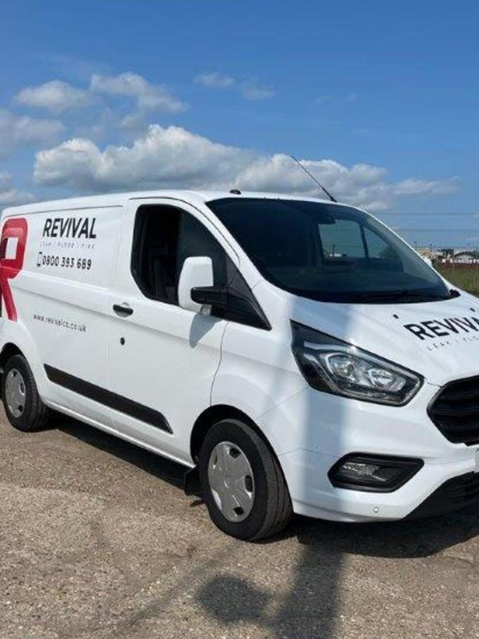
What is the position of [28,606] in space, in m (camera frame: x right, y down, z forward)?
(-0.97, 1.31, 3.40)

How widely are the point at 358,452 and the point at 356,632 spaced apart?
0.80 m

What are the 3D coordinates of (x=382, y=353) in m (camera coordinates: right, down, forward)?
(0.69, 0.16, 3.59)

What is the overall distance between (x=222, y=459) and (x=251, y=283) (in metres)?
0.99

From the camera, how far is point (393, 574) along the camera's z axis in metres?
3.79

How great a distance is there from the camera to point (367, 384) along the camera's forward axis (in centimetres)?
357

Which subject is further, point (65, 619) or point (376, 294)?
point (376, 294)

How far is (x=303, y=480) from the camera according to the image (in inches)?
145

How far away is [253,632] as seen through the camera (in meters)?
3.21

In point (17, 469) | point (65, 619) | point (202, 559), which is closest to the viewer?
point (65, 619)

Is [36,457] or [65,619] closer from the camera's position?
[65,619]

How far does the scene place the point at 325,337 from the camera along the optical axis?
12.0ft

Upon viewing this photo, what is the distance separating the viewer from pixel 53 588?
11.7 feet

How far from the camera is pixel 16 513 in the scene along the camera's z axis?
15.0 ft

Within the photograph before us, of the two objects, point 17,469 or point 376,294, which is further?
point 17,469

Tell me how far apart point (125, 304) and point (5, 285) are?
2124mm

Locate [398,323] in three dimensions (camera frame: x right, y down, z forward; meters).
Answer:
(0.82, 0.02, 3.79)

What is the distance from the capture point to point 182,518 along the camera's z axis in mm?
4501

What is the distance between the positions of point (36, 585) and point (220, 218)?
7.33 ft

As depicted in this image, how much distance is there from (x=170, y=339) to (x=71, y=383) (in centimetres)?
142

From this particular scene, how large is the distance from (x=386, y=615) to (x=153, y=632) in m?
1.06

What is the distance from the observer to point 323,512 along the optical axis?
371 centimetres

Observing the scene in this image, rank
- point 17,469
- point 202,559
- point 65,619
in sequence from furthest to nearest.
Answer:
point 17,469 → point 202,559 → point 65,619
